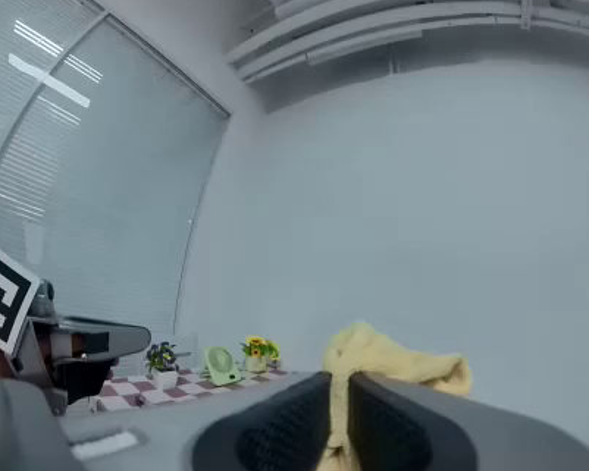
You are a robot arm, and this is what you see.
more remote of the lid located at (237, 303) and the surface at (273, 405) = can't see any lid
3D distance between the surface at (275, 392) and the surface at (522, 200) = 116.0 centimeters
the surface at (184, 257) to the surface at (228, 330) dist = 51.3 centimeters
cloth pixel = (384, 363)
